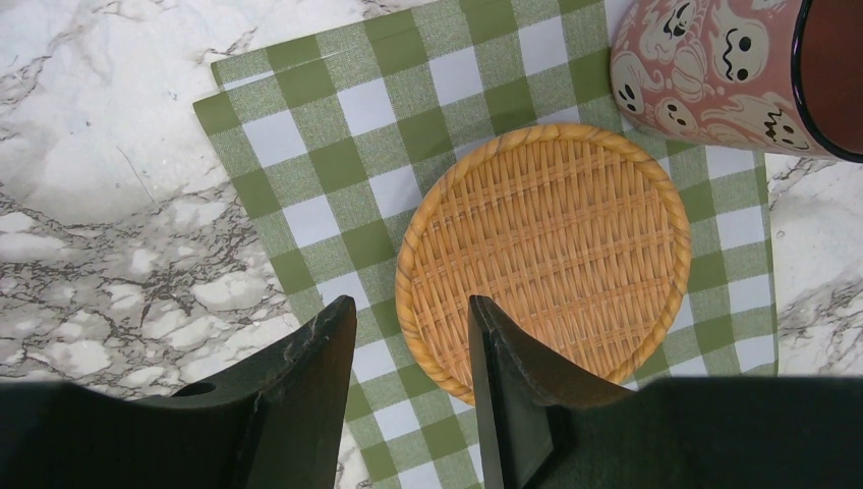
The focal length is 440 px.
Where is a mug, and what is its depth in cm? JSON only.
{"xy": [738, 70], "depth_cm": 16.1}
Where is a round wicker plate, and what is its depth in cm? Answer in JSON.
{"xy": [550, 226], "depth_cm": 25.6}
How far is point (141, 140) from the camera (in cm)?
22.3
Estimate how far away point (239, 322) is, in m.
0.26
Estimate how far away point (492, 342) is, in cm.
10.4
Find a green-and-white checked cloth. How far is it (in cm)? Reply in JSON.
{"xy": [354, 107], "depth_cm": 23.0}
